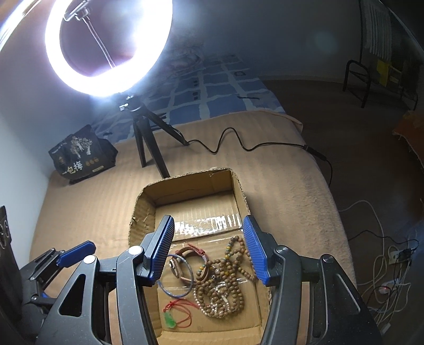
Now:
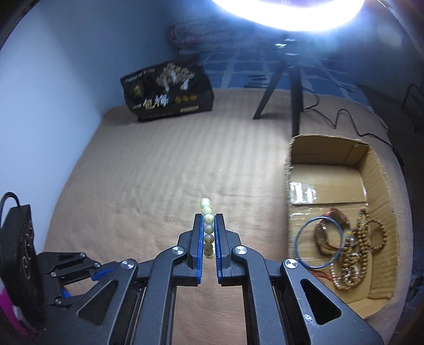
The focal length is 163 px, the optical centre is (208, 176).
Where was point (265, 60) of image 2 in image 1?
[174, 93]
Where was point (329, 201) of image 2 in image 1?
[192, 235]
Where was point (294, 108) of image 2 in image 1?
[153, 156]
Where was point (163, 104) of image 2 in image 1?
[80, 168]
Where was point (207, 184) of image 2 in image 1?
[106, 233]
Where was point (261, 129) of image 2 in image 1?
[144, 177]
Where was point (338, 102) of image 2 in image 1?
[227, 121]
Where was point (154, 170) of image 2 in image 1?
[78, 226]
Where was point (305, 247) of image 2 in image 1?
[168, 278]
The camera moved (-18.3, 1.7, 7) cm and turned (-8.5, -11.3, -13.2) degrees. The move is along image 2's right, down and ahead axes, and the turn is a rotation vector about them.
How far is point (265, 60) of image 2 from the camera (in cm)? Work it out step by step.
In image 1: (174, 93)
Lens distortion: too large to triangulate
Estimated depth ≈ 57.3 cm
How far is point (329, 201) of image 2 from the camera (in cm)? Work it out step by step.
In image 1: (192, 235)
Lens distortion: too large to triangulate
Estimated depth ≈ 20.1 cm
